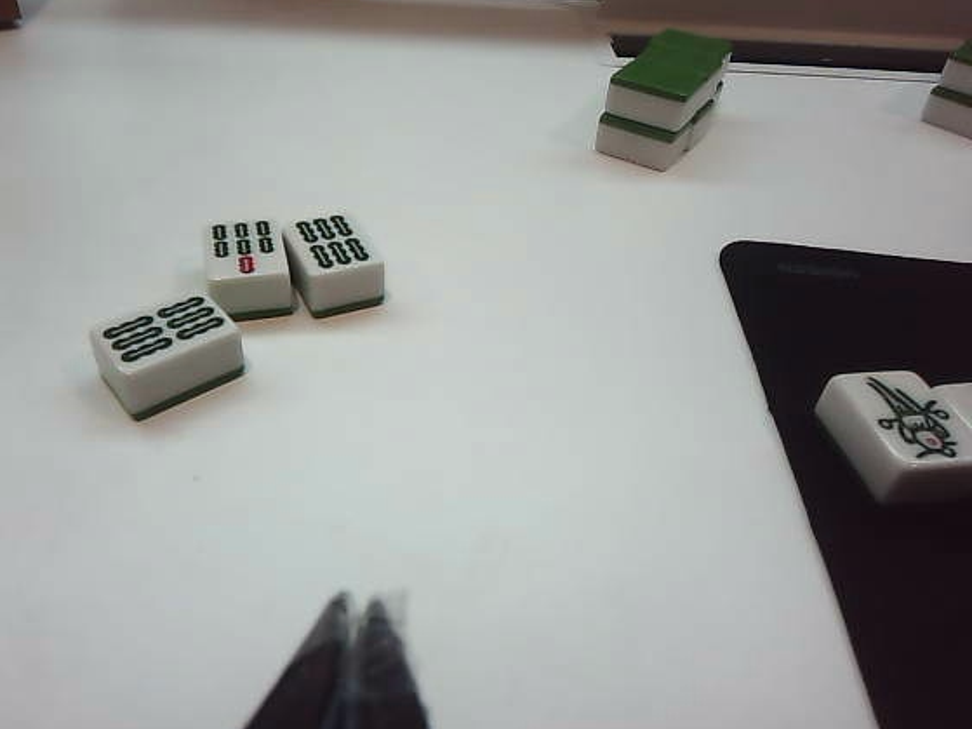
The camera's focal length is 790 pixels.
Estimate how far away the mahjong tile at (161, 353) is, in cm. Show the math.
True size ~ 4.7 cm
Edge pixels: (105, 379), (232, 322)
Size in the image = sqrt((232 - 105)**2 + (379 - 322)**2) = 139 px
Distance from the camera = focal length * true size / size in the image = 790 * 4.7 / 139 = 26.7 cm
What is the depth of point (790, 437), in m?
0.281
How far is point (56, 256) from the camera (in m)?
0.352
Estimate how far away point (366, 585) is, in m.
0.228
